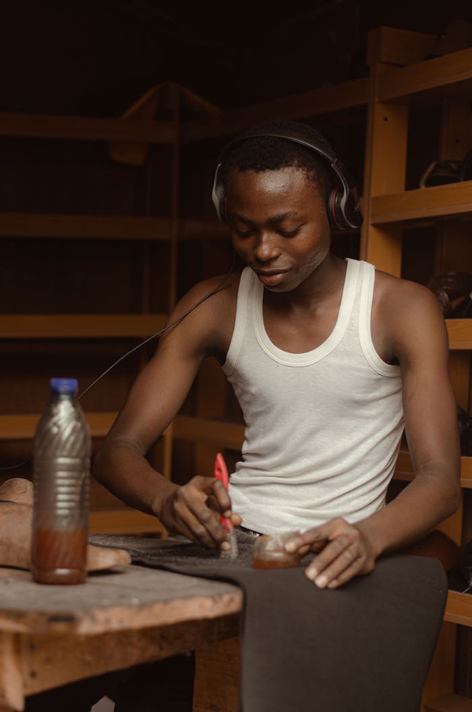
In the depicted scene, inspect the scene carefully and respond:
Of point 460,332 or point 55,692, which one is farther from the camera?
point 460,332

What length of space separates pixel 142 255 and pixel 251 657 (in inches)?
117

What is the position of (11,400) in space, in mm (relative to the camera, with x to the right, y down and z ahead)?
(-969, 192, 4066)

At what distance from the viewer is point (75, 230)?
3.68 meters

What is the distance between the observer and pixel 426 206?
8.55ft

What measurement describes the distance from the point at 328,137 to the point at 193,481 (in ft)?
7.57

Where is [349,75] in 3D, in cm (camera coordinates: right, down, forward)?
(40, -99, 331)

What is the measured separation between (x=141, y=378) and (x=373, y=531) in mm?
754

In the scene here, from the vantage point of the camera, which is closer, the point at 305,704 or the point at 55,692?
the point at 305,704

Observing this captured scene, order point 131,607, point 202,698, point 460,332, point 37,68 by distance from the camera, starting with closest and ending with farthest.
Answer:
1. point 131,607
2. point 202,698
3. point 460,332
4. point 37,68

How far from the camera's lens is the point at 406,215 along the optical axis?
106 inches

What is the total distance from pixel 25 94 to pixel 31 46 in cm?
20

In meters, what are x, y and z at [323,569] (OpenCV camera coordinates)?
(0.13, 0.31, 1.36)

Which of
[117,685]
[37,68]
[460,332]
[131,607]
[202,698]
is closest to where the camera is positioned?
[131,607]

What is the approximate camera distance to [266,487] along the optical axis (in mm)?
1941

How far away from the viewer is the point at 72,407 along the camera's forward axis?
1.27 m

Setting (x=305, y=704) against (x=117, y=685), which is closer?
(x=305, y=704)

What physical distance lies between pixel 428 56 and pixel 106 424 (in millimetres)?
1818

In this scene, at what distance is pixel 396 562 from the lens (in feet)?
4.91

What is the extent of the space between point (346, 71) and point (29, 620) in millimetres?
2998

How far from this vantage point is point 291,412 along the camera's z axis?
194 cm

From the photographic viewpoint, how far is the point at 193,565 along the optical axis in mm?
1383

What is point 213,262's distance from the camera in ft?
12.6
